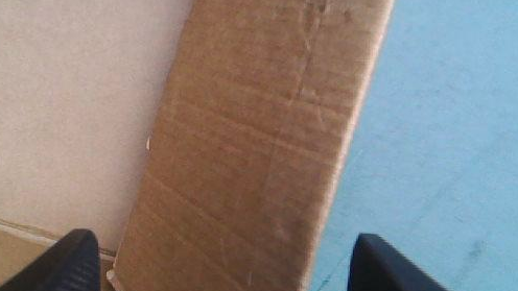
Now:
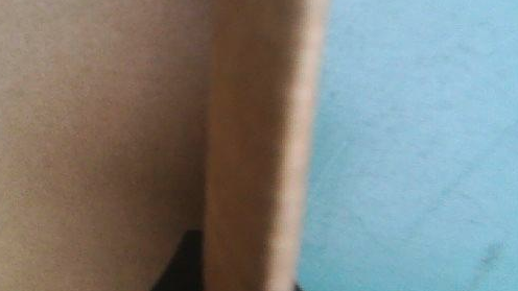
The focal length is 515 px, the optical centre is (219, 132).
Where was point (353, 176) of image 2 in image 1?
[367, 178]
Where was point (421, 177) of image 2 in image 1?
[419, 182]
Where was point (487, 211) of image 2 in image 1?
[471, 212]
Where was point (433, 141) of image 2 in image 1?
[429, 154]
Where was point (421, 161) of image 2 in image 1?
[419, 169]
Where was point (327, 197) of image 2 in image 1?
[347, 193]
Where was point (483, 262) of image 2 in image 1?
[469, 254]
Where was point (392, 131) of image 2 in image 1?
[397, 145]
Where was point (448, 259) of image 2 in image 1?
[442, 250]
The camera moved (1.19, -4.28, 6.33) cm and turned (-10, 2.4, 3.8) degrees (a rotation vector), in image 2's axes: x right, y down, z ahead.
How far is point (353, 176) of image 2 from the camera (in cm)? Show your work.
Match in image 1: (367, 178)
Lens distortion: small
Without the rotation = (367, 178) rotated by (10, -2.4, -3.8) degrees = (344, 79)
Disparity in y = 79 - 176 = -97 px
Pixels from centre = 79 - 132 = -53 px
Depth = (focal length * move down - pixels from centre * move ahead) / disparity = (515 * (-4.28) - (-53) * 6.33) / (-97) = (-2204.2 - (-335.49)) / (-97) = -1868.71 / (-97) = 19.3 cm
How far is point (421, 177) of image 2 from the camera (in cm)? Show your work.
Match in image 1: (419, 182)
Lens distortion: small
Without the rotation = (419, 182) rotated by (10, -2.4, -3.8) degrees = (394, 79)
Disparity in y = 79 - 177 = -98 px
Pixels from centre = 79 - 132 = -53 px
Depth = (focal length * move down - pixels from centre * move ahead) / disparity = (515 * (-4.28) - (-53) * 6.33) / (-98) = (-2204.2 - (-335.49)) / (-98) = -1868.71 / (-98) = 19.1 cm
